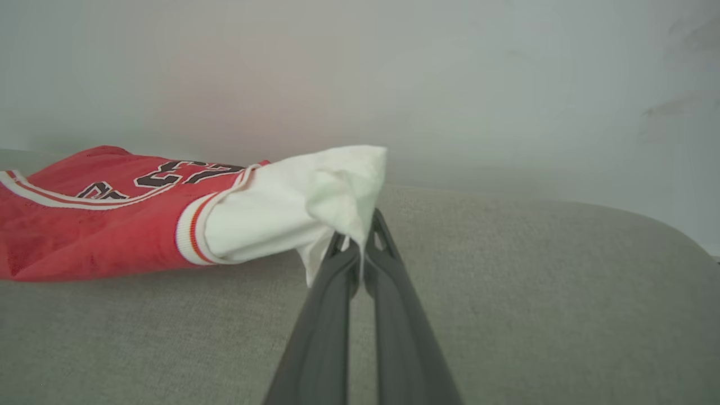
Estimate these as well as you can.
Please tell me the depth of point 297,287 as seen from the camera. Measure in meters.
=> ~0.206 m.
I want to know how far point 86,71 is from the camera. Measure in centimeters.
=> ~38.0 cm.
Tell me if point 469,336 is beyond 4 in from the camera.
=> Yes.
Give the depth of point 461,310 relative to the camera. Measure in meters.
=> ~0.198 m.
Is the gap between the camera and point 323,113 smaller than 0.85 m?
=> Yes.
